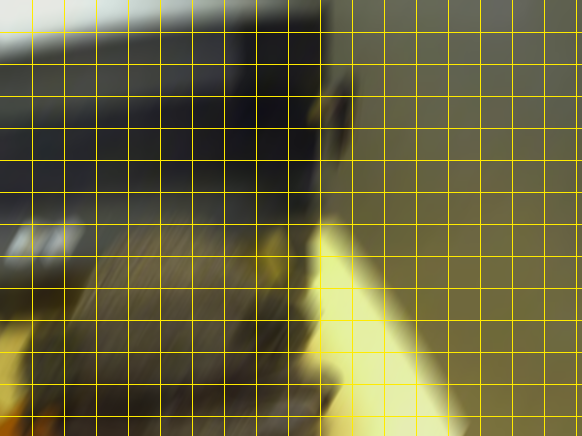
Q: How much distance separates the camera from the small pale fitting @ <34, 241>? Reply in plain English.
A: The camera is 33.5 cm from the small pale fitting @ <34, 241>.
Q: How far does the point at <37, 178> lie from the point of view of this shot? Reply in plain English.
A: 40.7 cm, roughly.
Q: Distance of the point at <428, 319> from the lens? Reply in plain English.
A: The point at <428, 319> sits about 27.2 cm away.
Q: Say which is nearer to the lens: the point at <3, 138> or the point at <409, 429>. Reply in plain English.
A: The point at <409, 429>, I think.
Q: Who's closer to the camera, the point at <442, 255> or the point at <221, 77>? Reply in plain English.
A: The point at <442, 255>, it seems.
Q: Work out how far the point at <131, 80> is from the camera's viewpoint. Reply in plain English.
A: Roughly 53.9 cm.
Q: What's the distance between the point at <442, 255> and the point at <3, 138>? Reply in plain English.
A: Roughly 50.4 cm in a straight line.
